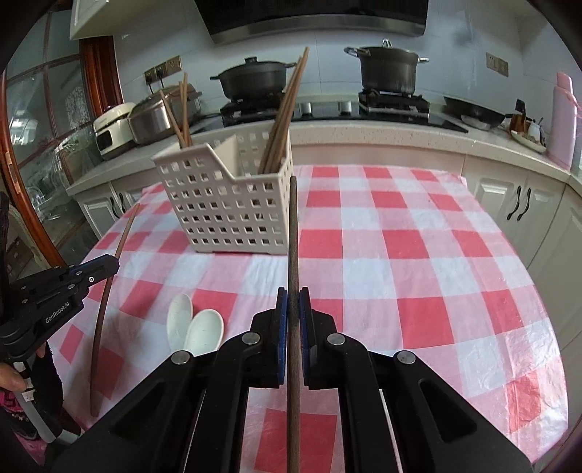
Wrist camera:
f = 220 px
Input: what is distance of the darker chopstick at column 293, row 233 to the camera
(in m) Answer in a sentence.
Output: The distance from the camera to the darker chopstick at column 293, row 233 comes out to 0.166 metres.
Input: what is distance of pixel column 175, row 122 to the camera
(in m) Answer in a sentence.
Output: The distance from the camera to pixel column 175, row 122 comes out to 0.237 metres.
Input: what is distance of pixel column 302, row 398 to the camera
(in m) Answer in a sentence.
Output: The distance from the camera to pixel column 302, row 398 comes out to 0.146 metres.
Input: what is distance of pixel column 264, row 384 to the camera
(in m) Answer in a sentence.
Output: The distance from the camera to pixel column 264, row 384 comes out to 0.063 metres.
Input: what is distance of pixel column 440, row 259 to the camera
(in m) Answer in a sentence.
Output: The distance from the camera to pixel column 440, row 259 comes out to 0.237 metres.
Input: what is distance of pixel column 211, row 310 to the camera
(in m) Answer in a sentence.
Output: The distance from the camera to pixel column 211, row 310 comes out to 0.199 metres.
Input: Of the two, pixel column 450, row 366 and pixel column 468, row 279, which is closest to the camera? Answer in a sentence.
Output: When pixel column 450, row 366 and pixel column 468, row 279 are compared by distance to the camera, the closer is pixel column 450, row 366.
